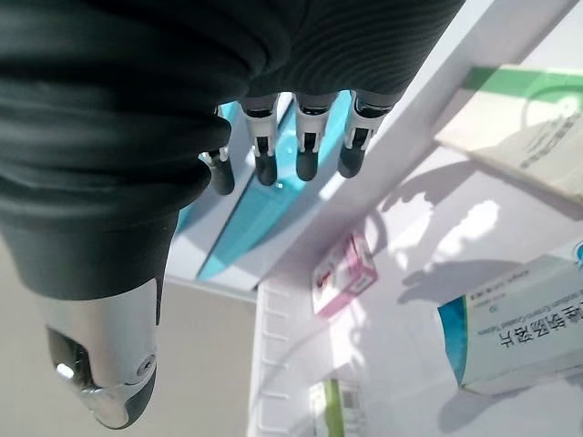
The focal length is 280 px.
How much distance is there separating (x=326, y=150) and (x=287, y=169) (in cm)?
3.7

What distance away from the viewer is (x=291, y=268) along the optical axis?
0.423 metres

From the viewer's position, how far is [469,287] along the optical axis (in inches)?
8.81

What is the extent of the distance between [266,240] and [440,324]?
0.623 feet

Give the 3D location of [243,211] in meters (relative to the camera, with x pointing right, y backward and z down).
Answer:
(-0.045, -0.287, -0.011)

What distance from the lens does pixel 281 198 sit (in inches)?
10.63

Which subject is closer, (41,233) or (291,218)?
(41,233)

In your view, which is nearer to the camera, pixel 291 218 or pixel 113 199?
pixel 113 199

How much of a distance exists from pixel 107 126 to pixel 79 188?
0.012 meters

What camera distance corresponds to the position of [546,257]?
0.184 m

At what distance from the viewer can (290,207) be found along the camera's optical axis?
0.280m

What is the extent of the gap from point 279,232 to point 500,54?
264 millimetres

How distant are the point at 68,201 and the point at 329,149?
20.1cm

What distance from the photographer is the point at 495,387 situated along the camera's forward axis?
189 millimetres

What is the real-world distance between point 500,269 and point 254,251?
24.3cm

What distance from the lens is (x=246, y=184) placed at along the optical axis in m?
0.255

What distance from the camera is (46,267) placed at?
0.051m

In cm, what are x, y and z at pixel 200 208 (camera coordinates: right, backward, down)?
(-8.8, -28.5, -1.4)

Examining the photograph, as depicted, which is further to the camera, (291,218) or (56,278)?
(291,218)

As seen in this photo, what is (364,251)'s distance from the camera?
34.3cm

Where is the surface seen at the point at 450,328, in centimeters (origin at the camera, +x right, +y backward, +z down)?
(13.1, -22.7, 8.5)
